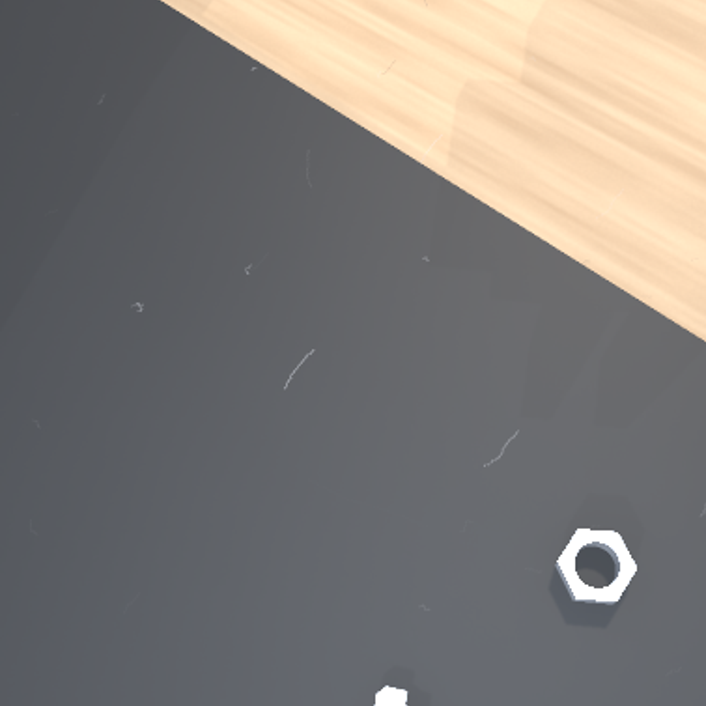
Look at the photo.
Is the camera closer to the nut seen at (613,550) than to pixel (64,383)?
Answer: Yes.
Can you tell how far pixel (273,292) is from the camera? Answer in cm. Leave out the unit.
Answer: 21.7
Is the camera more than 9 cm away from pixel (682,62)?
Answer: Yes.
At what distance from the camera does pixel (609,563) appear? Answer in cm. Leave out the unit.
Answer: 19.0
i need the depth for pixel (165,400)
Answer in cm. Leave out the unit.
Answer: 21.2
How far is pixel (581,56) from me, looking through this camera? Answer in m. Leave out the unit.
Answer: 0.229
